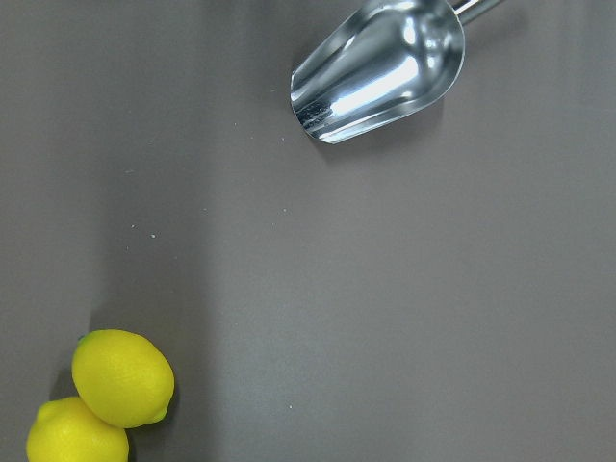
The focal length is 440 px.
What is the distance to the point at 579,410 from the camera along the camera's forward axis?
42.5 centimetres

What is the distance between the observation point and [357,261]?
1.327 feet

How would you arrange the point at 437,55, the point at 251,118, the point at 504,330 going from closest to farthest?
1. the point at 437,55
2. the point at 251,118
3. the point at 504,330

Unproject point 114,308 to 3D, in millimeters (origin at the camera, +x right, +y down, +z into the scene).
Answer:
(-173, 70, 394)

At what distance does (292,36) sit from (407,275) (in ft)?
0.777

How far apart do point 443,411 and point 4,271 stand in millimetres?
415

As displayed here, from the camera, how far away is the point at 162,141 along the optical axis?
0.387 meters

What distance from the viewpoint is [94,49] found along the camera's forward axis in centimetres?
37.9

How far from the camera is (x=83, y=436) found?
0.344m

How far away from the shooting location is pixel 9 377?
392mm

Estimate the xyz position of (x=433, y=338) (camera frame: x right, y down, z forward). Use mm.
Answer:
(115, 101, 413)

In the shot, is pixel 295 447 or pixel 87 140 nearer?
pixel 87 140

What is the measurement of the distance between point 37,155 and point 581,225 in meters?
0.492

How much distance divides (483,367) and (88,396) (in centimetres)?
34.3

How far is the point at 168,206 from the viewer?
0.391 meters

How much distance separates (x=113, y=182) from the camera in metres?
0.387

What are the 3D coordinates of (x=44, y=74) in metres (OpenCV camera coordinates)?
(-0.225, -0.132, 0.378)

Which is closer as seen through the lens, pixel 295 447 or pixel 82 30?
pixel 82 30

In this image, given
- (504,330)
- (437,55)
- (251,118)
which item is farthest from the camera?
(504,330)

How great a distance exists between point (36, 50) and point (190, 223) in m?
0.195

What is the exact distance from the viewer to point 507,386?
1.377 feet

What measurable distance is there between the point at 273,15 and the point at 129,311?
28.9cm
